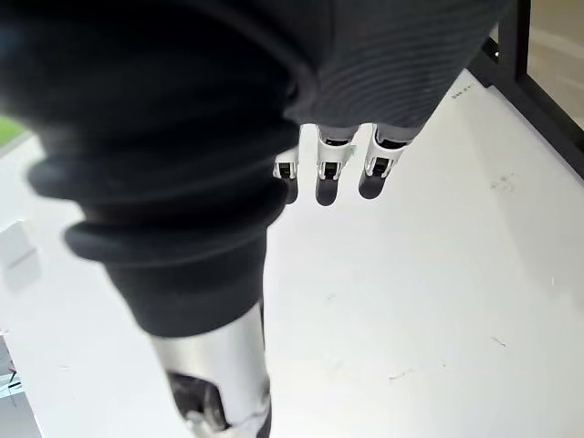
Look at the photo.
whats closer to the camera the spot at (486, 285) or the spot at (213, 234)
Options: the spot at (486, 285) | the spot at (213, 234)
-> the spot at (213, 234)
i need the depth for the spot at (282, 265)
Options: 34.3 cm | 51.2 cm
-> 51.2 cm
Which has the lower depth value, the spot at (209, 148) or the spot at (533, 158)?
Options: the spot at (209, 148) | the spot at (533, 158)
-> the spot at (209, 148)
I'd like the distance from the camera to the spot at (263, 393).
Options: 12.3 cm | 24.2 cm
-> 12.3 cm
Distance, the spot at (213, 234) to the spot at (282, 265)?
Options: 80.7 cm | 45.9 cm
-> 45.9 cm
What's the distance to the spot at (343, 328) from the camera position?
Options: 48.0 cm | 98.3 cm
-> 48.0 cm
